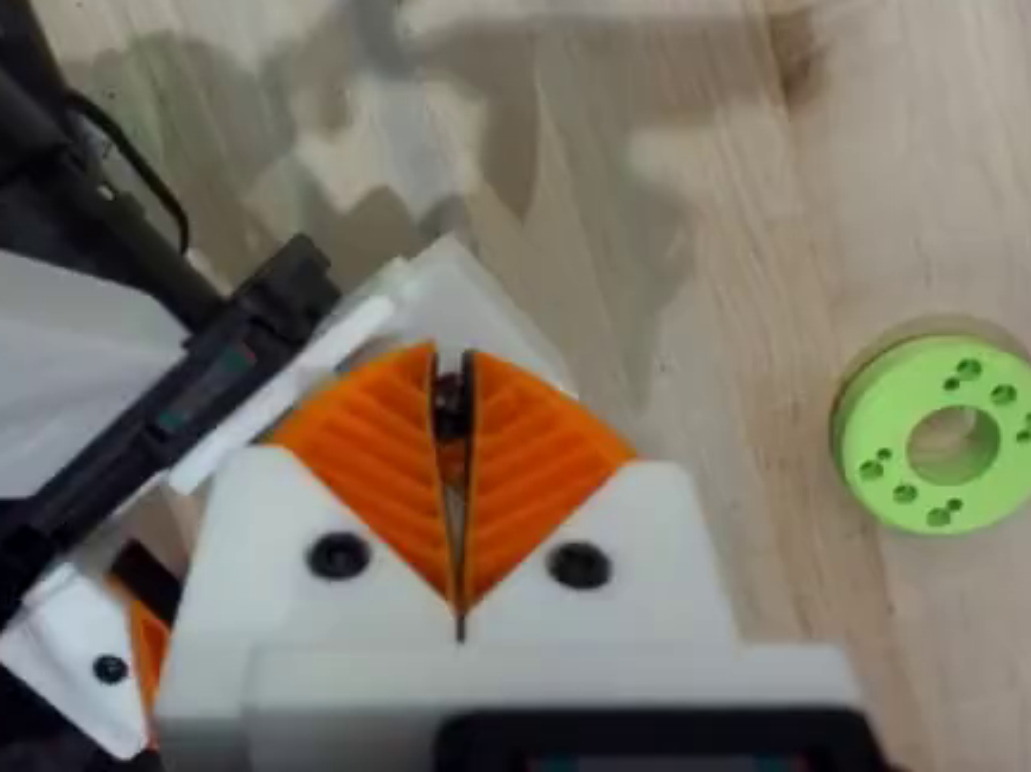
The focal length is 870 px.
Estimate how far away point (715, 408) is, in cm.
39.5
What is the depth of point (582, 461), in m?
0.14
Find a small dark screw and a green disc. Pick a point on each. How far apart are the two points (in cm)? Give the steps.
Small dark screw: pixel (577, 561), depth: about 12.0 cm
Green disc: pixel (946, 425), depth: about 38.5 cm
Offset in the image plane: about 20.6 cm
Depth offset = 38.5 - 12.0 = 26.5 cm
Total distance = sqrt(offset in the image plane^2 + depth offset^2) = sqrt(20.6^2 + 26.5^2) = 33.6 cm
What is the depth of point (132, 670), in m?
0.25
